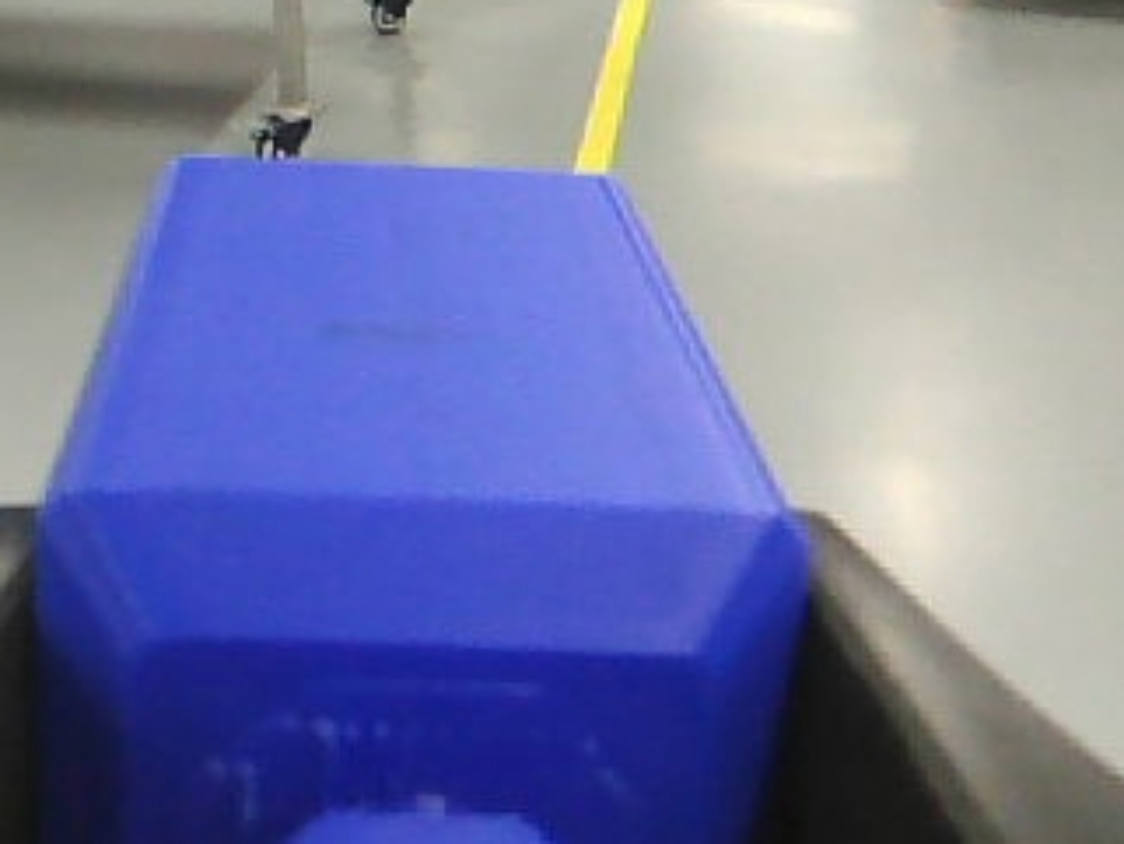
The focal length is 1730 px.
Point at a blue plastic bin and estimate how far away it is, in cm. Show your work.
Location: (512, 590)
Opposite edges: (40, 630), (796, 630)
Span in the image = 796 - 40 = 756 px
True span: about 4.5 cm
Distance from the camera = focal length * true span / span in the image = 1730 * 4.5 / 756 = 10.3 cm
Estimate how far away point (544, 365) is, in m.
0.122
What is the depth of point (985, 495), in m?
1.951
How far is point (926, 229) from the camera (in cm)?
258.5
